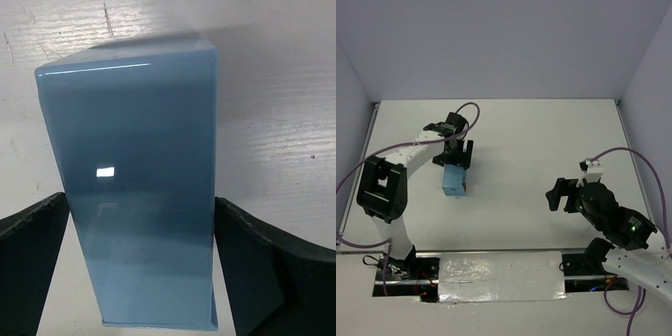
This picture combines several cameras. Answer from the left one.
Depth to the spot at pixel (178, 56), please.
It's roughly 10.3cm from the lens.

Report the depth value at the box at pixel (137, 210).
That's 13.6cm.

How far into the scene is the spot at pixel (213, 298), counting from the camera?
Around 17.7cm.

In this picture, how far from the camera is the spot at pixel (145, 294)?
I'd estimate 16.4cm.

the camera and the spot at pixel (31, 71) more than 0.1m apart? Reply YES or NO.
YES

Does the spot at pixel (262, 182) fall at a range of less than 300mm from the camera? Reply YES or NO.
YES

